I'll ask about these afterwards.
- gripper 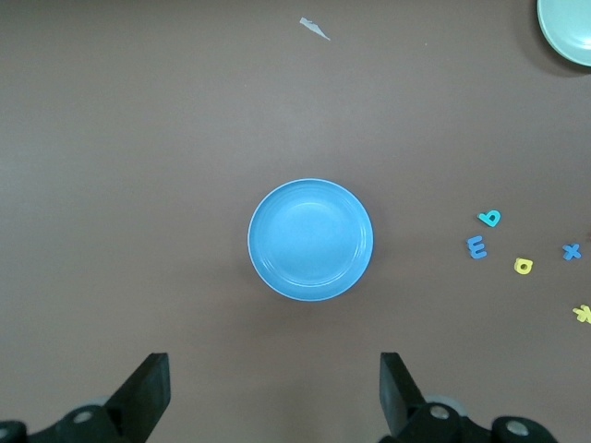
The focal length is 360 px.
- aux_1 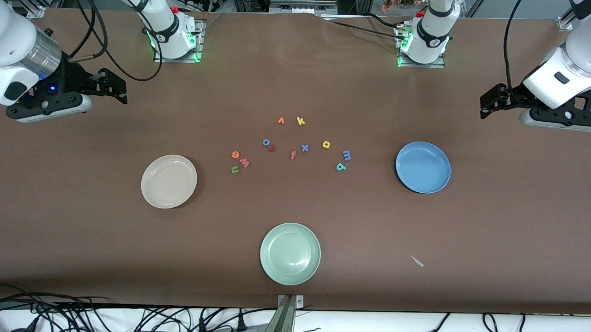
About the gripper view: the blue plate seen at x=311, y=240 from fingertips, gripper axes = 3.0 cm to the right, then 0.1 cm up, then 42.4 cm forward
